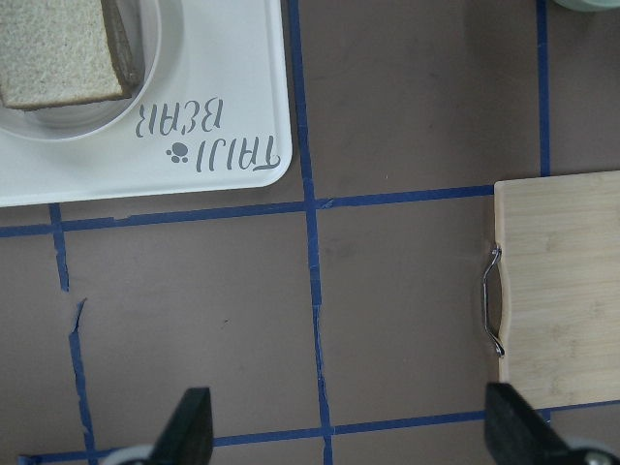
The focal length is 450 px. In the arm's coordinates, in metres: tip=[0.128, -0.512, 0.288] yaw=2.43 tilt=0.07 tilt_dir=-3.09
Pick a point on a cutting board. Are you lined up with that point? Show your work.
Cutting board: pixel (556, 223)
Spot straight below the gripper: (311, 271)
Offset right in the image ~ 0.241 m
Offset up in the image ~ 0.043 m
Image right, in the arm's axes = (cos(yaw), sin(yaw)) = (cos(2.43), sin(2.43)) = (-0.757, 0.653)
Image up, in the arm's axes = (-sin(yaw), cos(yaw)) = (-0.653, -0.757)
Move = offset right * image right + offset up * image up = 0.241 * (-0.757, 0.653) + 0.043 * (-0.653, -0.757) = (-0.211, 0.125) m
Goal = tip + move = (0.128, -0.512) + (-0.211, 0.125) = (-0.083, -0.387) m
Length of the move = sqrt((-0.211)**2 + 0.125**2) = 0.245 m
Lined up (within 0.02 m)? 0.245 >= 0.02, so no
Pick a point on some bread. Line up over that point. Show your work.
Bread: pixel (65, 53)
Spot straight below the gripper: (311, 271)
Offset right in the image ~ -0.205 m
Offset up in the image ~ 0.198 m
Image right, in the arm's axes = (cos(yaw), sin(yaw)) = (cos(2.43), sin(2.43)) = (-0.757, 0.653)
Image up, in the arm's axes = (-sin(yaw), cos(yaw)) = (-0.653, -0.757)
Move = offset right * image right + offset up * image up = -0.205 * (-0.757, 0.653) + 0.198 * (-0.653, -0.757) = (0.026, -0.284) m
Goal = tip + move = (0.128, -0.512) + (0.026, -0.284) = (0.154, -0.796) m
Length of the move = sqrt(0.026**2 + (-0.284)**2) = 0.285 m
Lined up before moving (within 0.02 m)? 0.285 >= 0.02, so no
